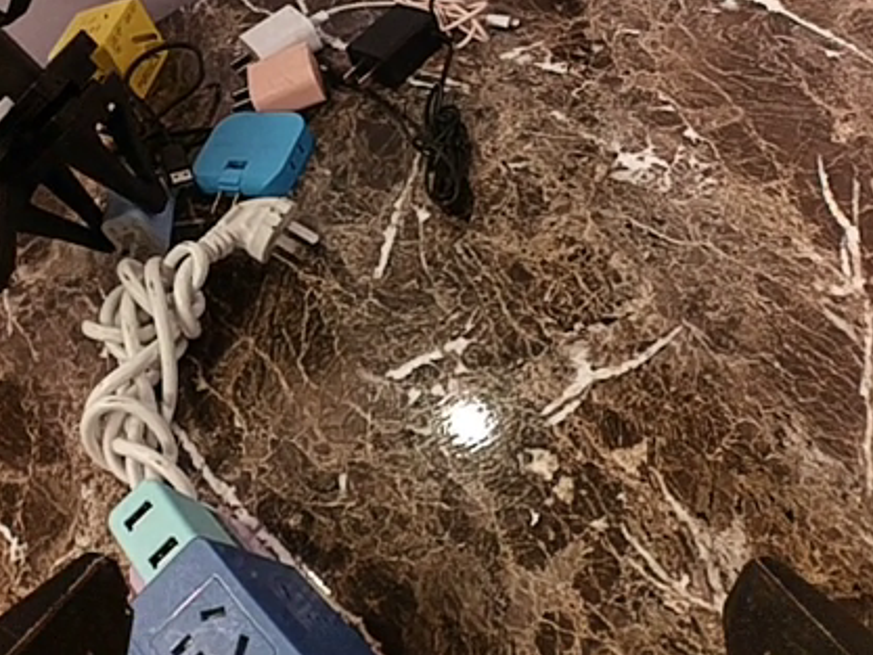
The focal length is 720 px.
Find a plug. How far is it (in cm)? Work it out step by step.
Pixel: (403, 38)
Opposite edges: (363, 74), (431, 15)
Size in the image = sqrt((431 - 363)^2 + (74 - 15)^2) = 90 px
Real size: about 5.5 cm
Distance from the camera = focal length * real size / size in the image = 720 * 5.5 / 90 = 44.0 cm
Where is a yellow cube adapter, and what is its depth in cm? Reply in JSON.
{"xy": [120, 28], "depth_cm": 47.1}
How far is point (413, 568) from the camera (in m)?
0.260
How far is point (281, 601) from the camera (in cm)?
19.2
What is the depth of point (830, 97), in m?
0.344
